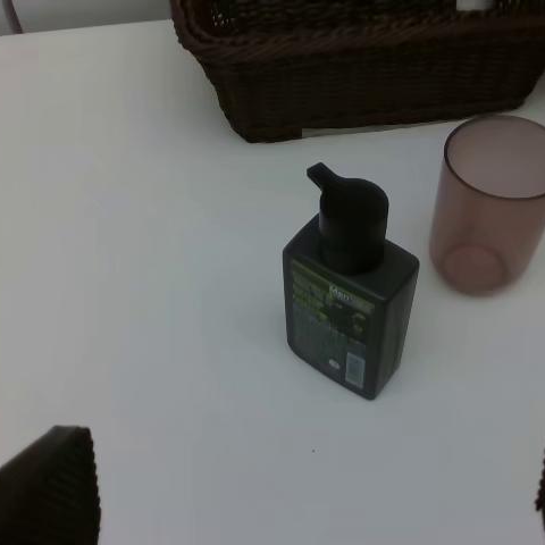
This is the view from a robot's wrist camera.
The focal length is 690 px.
Operator: Which way should a wrist camera swing, left or right, to re-center its view from the cup to the green bottle at pixel (350, 300)?
Robot: left
Operator: In a mirror-image copy of this photo, is the green bottle at pixel (350, 300) to the left or right of the cup?
Robot: right
Operator: Cutting away the image from the top down, is the green bottle at pixel (350, 300) gone before the cup?
Robot: no
